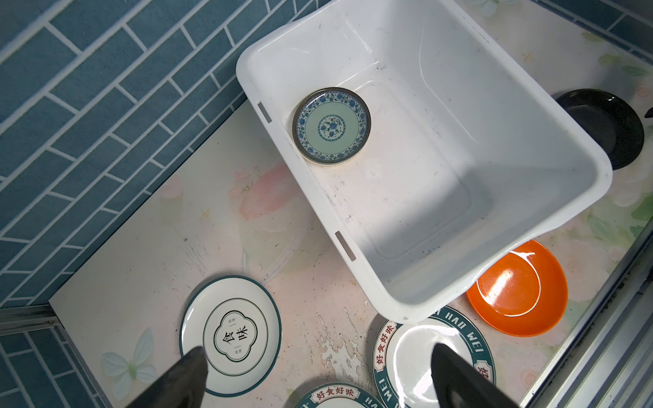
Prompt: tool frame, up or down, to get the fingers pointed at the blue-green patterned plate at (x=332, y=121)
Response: up

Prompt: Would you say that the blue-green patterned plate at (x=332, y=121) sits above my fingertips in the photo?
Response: yes

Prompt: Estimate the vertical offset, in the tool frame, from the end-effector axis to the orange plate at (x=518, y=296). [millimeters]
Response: down: 179 mm

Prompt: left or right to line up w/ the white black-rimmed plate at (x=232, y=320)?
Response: left

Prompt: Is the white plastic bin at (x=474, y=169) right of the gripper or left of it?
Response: right

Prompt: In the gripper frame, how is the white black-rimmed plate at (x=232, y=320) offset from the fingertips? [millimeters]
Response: left: 146 mm, down: 238 mm, forward: 231 mm

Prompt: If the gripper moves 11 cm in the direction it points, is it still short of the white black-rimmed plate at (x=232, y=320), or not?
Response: yes

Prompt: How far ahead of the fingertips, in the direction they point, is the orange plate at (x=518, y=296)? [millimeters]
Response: 218 mm

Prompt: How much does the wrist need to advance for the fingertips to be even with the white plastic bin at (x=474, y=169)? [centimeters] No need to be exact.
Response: 34 cm

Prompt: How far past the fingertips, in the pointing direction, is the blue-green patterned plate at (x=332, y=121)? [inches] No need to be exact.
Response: 17 in

